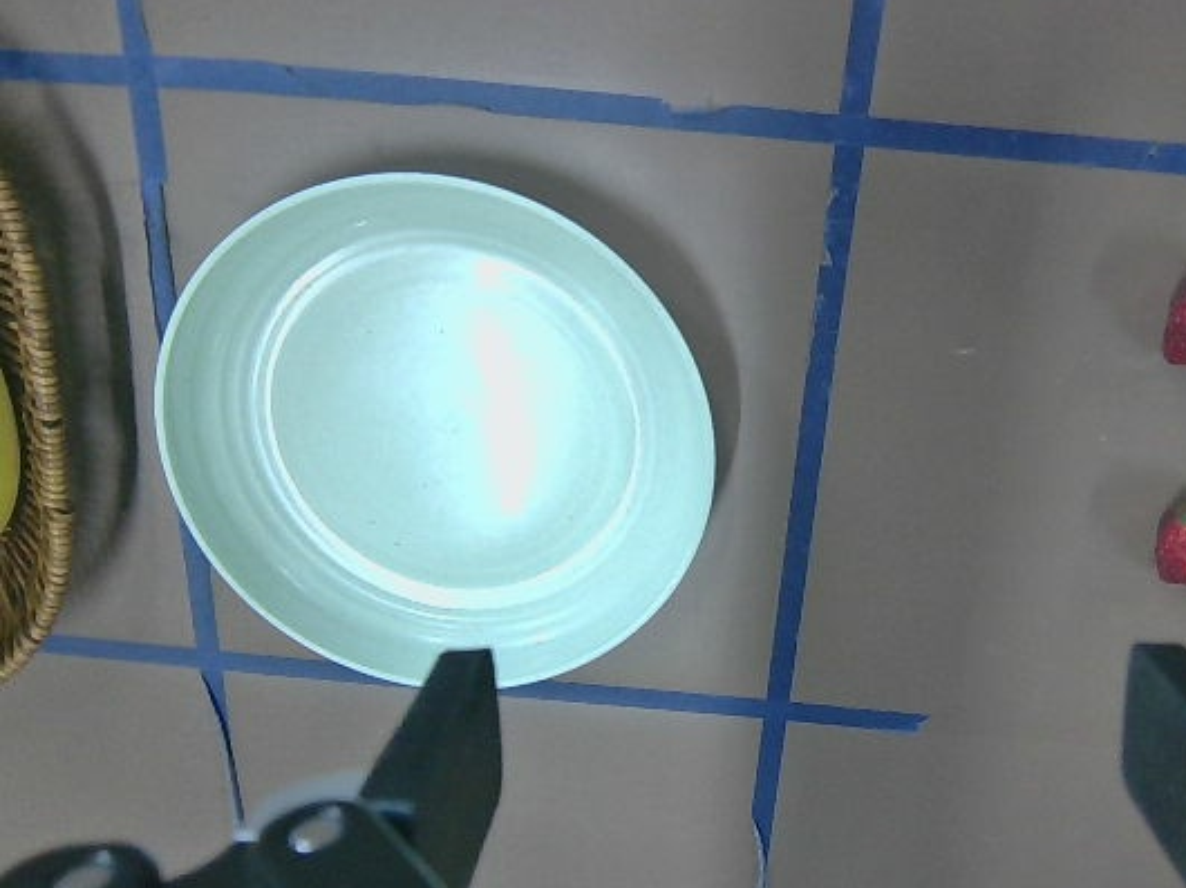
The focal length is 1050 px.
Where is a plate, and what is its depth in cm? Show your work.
Location: (435, 412)
Opposite edges: (157, 430), (710, 430)
Size in the image = 710 - 157 = 553 px
Real size ~ 19.4 cm
Distance = focal length * real size / size in the image = 1050 * 19.4 / 553 = 36.8 cm
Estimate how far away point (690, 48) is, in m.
0.34
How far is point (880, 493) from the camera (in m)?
0.40
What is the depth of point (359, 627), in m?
0.41
